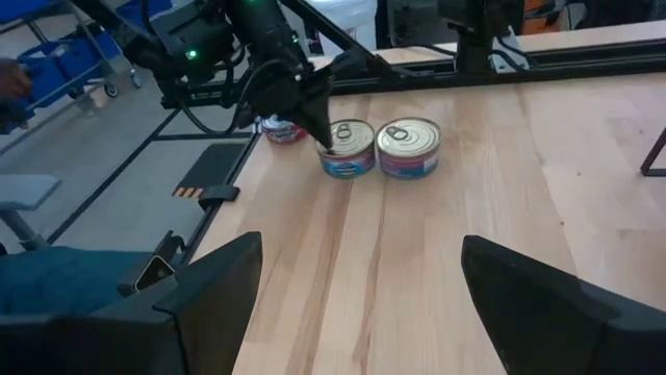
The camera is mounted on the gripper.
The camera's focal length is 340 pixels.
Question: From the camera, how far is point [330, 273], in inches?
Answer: It's roughly 14.2 in from the lens.

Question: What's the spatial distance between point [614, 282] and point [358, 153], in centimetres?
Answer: I get 29.3 cm.

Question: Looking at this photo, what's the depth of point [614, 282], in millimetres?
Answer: About 299 mm from the camera.

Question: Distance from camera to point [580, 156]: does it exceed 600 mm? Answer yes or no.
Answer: no

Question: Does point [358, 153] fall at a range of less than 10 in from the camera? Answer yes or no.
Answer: no

